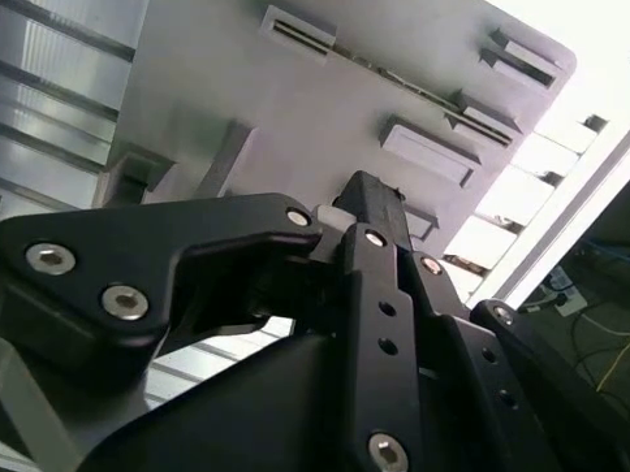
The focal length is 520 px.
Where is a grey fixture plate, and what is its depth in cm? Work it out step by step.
Pixel: (207, 72)
Edge pixels: (143, 31), (530, 130)
Span in the image = √((530 − 143)² + (130 − 31)²) = 399 px
Real span ≈ 22.0 cm
Depth = focal length × real span / span in the image = 520 × 22.0 / 399 = 28.7 cm
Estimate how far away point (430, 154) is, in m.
0.292
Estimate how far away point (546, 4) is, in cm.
26.4
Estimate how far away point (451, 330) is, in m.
0.102
